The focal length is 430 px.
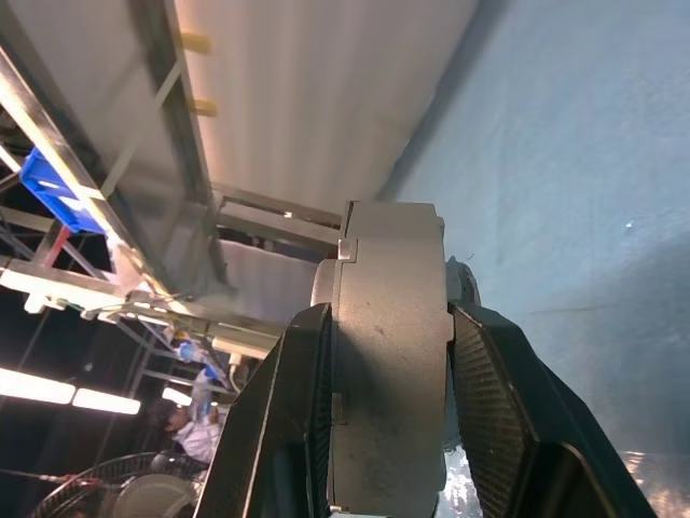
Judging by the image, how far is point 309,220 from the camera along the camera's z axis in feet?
3.41

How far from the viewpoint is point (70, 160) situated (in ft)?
1.47

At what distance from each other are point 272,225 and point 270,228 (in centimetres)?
1.2

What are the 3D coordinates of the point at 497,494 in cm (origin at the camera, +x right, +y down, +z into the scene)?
(2.6, 3.8, 6.9)

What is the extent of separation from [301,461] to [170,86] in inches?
28.26

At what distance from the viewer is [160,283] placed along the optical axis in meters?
0.81

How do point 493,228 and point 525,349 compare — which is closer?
point 525,349

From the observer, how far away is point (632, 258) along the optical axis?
185 millimetres

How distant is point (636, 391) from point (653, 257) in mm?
55

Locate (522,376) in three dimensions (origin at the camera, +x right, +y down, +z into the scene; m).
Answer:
(0.029, 0.018, 0.068)

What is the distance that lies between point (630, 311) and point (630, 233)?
0.04 m

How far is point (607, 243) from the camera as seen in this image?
202mm

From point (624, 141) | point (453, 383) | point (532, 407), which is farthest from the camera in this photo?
point (624, 141)

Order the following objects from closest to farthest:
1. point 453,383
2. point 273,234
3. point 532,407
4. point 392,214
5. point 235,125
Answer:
point 532,407
point 453,383
point 392,214
point 235,125
point 273,234

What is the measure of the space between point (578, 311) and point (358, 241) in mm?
158

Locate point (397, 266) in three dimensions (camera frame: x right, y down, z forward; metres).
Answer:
(0.013, 0.001, 0.097)

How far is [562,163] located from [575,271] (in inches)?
3.14

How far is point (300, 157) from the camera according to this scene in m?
0.89

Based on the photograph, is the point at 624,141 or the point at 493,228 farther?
the point at 493,228

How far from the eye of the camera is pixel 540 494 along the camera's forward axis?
0.202 feet

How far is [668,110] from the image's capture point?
0.19 m

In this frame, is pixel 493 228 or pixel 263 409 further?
pixel 493 228

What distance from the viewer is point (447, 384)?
0.292 feet
